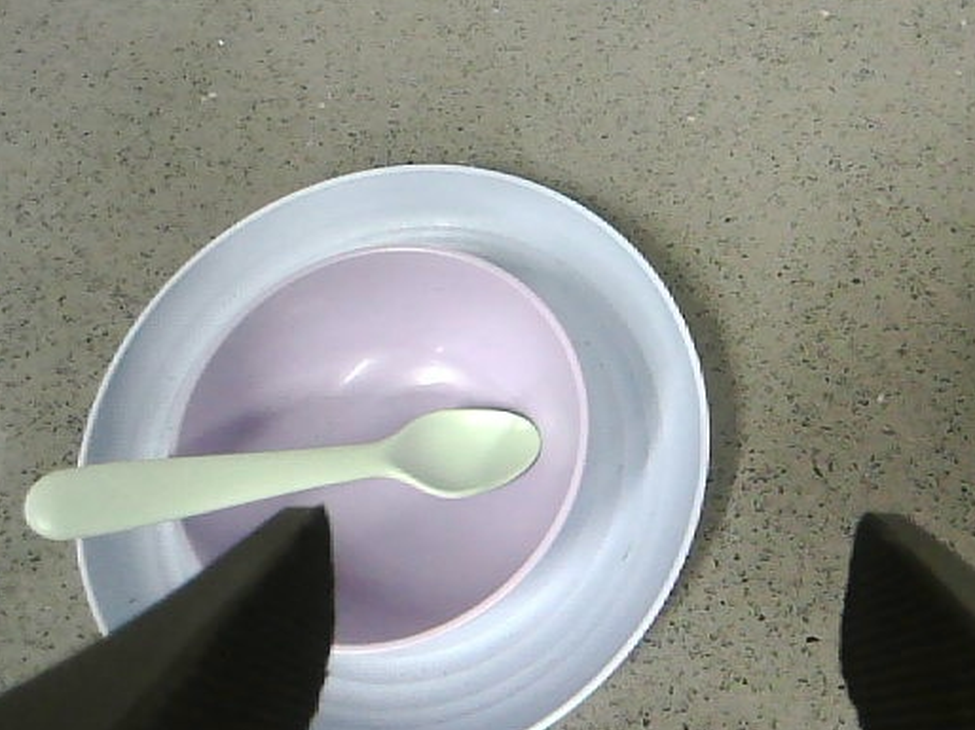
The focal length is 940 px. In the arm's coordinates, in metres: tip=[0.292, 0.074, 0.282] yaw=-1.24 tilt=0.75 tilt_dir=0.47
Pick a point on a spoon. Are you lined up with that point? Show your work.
Spoon: pixel (456, 454)
Where the gripper would land if it went straight down: (662, 659)
Error right in the image ≈ -0.071 m
Error up in the image ≈ 0.068 m
Image right, in the arm's axes = (cos(yaw), sin(yaw)) = (cos(-1.24), sin(-1.24)) = (0.325, -0.946)
Image up, in the arm's axes = (-sin(yaw), cos(yaw)) = (0.946, 0.325)
Move = error right × image right + error up × image up = -0.071 × (0.325, -0.946) + 0.068 × (0.946, 0.325) = (0.041, 0.089) m
Goal = tip + move = (0.292, 0.074) + (0.041, 0.089) = (0.333, 0.163) m
Distance to move = √(0.041² + 0.089²) = 0.098 m
Lined up (within 0.02 m)? 0.098 ≥ 0.02, so no
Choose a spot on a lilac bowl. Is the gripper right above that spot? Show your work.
Lilac bowl: pixel (372, 340)
Where the gripper would land if it went straight down: (662, 659)
Error right in the image ≈ -0.106 m
Error up in the image ≈ 0.111 m
Image right, in the arm's axes = (cos(yaw), sin(yaw)) = (cos(-1.24), sin(-1.24)) = (0.325, -0.946)
Image up, in the arm's axes = (-sin(yaw), cos(yaw)) = (0.946, 0.325)
Move = error right × image right + error up × image up = -0.106 × (0.325, -0.946) + 0.111 × (0.946, 0.325) = (0.071, 0.136) m
Goal = tip + move = (0.292, 0.074) + (0.071, 0.136) = (0.363, 0.210) m
Distance to move = √(0.071² + 0.136²) = 0.153 m
Lined up (within 0.02 m)? 0.153 ≥ 0.02, so no
